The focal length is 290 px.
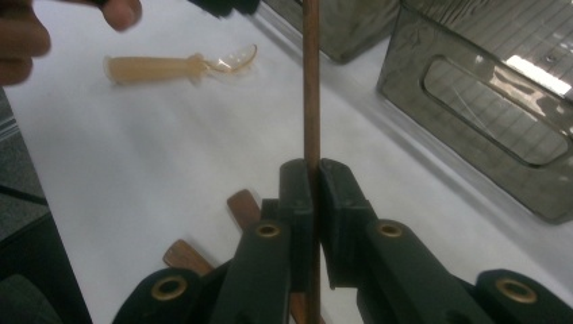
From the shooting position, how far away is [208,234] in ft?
0.619

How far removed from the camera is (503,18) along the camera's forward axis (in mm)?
264

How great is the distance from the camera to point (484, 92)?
0.524ft

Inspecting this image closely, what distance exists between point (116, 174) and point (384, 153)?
0.634 feet

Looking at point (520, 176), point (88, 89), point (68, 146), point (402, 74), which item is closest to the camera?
point (520, 176)

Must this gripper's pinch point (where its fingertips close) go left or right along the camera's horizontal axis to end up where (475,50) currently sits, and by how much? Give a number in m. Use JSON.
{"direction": "right", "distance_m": 0.086}

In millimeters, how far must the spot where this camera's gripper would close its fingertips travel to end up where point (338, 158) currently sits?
101

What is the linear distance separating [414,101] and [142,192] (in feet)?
0.659

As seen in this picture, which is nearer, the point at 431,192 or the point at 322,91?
the point at 431,192

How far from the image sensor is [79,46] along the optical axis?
0.904 feet

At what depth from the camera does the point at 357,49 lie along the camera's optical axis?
0.805 ft

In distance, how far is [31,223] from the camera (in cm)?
33.8

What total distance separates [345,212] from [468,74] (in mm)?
136

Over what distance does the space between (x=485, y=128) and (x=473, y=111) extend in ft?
0.042

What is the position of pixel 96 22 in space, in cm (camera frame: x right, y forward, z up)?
(-18.9, 29.1, 14.0)

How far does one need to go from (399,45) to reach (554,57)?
6.18 inches

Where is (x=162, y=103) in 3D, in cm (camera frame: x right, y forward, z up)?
(-10.1, 24.0, 4.8)

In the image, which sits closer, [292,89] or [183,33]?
[292,89]

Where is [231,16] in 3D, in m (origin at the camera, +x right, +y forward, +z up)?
(-0.053, 0.285, 0.142)

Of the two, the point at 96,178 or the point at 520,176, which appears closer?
the point at 520,176

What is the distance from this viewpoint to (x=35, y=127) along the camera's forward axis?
235 millimetres

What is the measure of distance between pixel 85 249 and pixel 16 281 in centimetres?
13.5

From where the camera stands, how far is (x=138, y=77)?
24.8 centimetres

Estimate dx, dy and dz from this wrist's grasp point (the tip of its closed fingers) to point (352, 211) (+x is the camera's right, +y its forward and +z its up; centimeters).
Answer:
(0.7, -4.0, -0.6)

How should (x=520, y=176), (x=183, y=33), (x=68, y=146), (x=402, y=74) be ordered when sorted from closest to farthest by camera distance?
(x=520, y=176), (x=402, y=74), (x=68, y=146), (x=183, y=33)

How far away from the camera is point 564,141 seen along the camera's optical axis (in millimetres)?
142

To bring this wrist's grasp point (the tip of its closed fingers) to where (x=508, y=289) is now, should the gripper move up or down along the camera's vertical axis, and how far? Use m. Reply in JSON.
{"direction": "down", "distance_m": 0.017}
